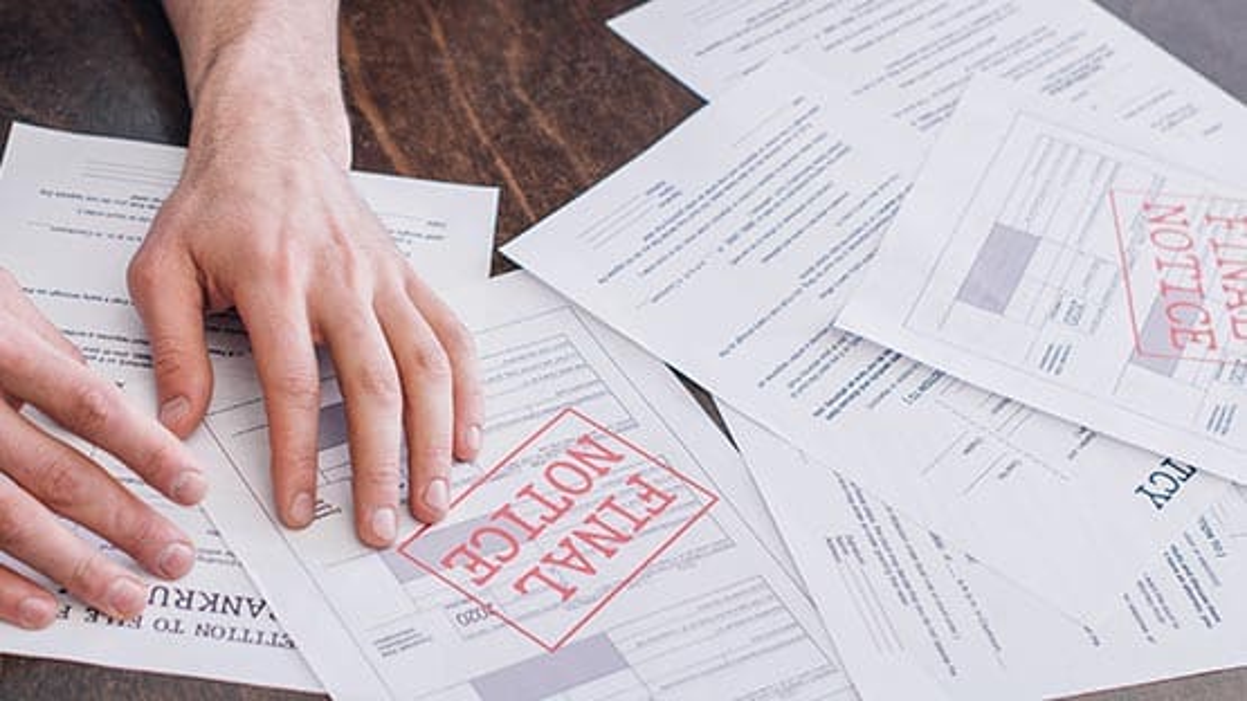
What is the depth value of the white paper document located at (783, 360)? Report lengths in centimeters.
103.1 centimetres
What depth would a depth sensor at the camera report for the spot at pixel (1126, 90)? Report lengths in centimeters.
115.6 centimetres
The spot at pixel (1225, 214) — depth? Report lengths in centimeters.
110.1 centimetres
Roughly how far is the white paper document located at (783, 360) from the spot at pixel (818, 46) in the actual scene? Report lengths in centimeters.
19.9 centimetres
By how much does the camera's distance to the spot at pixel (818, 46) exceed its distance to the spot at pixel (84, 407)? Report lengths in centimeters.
22.6 centimetres
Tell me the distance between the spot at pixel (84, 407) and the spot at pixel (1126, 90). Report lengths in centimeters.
50.8 centimetres
